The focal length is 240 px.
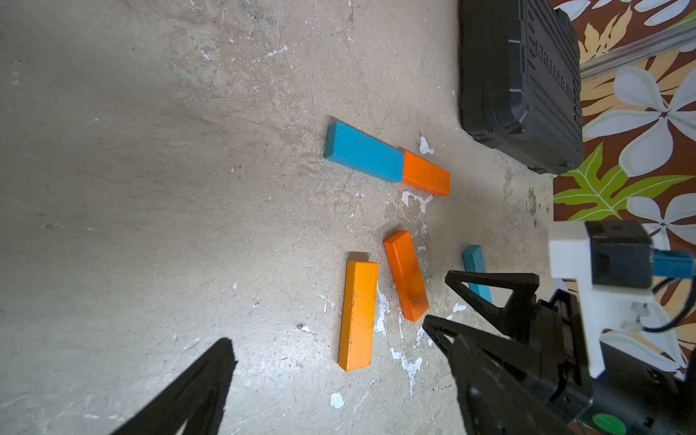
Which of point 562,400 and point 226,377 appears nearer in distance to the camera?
point 226,377

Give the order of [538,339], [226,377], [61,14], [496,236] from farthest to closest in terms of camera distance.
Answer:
[496,236] → [538,339] → [61,14] → [226,377]

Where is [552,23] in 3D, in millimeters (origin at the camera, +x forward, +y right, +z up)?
(405, 344, 297)

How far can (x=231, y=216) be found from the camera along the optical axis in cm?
17.1

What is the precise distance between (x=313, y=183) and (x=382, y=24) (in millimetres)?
196

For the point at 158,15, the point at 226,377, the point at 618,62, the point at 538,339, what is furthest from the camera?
the point at 618,62

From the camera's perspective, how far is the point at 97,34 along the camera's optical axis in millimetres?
134

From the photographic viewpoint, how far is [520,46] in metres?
0.31

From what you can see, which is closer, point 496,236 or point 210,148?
point 210,148

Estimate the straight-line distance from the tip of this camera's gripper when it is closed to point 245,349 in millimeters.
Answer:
113

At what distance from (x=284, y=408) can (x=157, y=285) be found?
127 mm

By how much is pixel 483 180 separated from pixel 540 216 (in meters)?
0.29

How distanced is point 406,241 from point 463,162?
7.20 inches

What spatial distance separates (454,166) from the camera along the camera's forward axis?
35.0 cm

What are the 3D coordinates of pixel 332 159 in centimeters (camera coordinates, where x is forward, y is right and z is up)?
(21.8, -1.1, 4.5)

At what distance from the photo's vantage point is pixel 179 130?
15.5 cm

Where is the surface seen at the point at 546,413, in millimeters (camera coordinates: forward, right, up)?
(60, 50, -46)

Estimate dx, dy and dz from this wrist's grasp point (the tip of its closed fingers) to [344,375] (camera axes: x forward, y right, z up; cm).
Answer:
(12.8, -0.1, -8.8)

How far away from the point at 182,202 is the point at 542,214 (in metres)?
0.71

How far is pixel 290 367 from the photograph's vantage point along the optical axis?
0.19 meters

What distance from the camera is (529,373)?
15.7cm

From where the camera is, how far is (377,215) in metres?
0.26

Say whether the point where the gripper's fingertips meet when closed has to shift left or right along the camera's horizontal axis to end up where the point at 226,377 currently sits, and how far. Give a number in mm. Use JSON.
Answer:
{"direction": "left", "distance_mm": 44}

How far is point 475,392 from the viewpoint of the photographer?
80mm

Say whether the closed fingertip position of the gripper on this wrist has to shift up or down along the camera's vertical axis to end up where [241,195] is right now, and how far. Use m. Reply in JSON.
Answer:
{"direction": "up", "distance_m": 0.062}

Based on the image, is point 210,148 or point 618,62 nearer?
point 210,148

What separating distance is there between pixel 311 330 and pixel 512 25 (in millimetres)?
411
